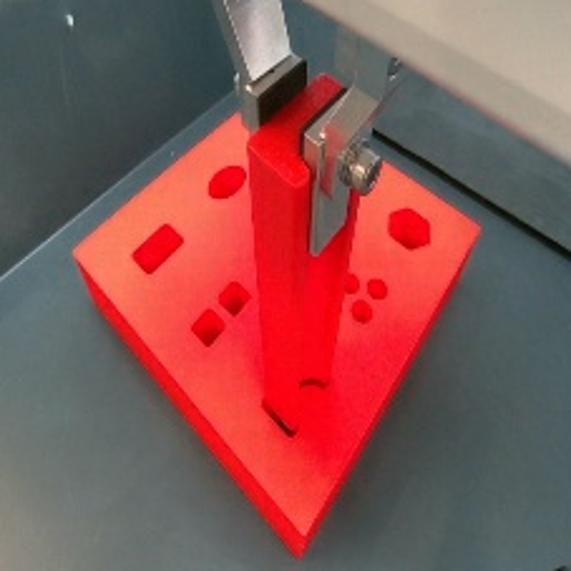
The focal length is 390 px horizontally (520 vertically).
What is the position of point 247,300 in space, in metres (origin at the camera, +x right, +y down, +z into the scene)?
(-0.027, 0.008, 0.285)

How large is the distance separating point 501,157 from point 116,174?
382 mm

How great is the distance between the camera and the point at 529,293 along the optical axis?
0.346 meters

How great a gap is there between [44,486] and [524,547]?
12.48 inches

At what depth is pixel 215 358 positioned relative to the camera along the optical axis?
0.253 metres

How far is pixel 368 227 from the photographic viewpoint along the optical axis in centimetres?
31.0

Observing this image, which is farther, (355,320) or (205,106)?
(205,106)

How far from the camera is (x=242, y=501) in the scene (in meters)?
0.259

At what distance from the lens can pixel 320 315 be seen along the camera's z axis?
0.613 ft

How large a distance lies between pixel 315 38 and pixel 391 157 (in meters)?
0.143

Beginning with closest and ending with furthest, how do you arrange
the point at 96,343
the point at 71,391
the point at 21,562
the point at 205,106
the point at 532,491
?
the point at 21,562, the point at 532,491, the point at 71,391, the point at 96,343, the point at 205,106

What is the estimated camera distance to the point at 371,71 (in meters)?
0.104

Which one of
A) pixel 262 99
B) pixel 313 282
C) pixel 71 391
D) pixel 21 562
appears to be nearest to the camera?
pixel 262 99

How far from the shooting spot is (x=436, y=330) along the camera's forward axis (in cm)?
32.6

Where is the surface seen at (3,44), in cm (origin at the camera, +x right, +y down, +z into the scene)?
(-21.9, -14.1, 29.8)

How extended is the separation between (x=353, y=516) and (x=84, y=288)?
10.26 inches

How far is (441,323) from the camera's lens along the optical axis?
1.081 ft

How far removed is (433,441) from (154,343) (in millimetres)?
202

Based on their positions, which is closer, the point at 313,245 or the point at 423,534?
the point at 313,245

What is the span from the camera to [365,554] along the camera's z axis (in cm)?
24.6

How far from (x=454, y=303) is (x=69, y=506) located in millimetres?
316

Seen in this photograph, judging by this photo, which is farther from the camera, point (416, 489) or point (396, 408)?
point (396, 408)

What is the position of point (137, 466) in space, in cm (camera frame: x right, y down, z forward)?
(-10.3, 9.4, 26.7)
